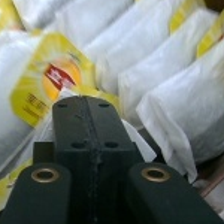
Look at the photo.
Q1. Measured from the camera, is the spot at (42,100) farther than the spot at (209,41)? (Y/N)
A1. N

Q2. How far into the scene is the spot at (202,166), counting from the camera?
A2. 12.4 cm

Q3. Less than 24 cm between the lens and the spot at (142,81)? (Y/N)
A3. Y

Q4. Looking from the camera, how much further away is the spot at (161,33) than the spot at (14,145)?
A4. 2.3 cm

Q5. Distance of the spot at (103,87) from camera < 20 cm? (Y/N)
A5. Y

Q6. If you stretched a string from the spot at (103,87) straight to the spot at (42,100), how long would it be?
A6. 2.4 cm

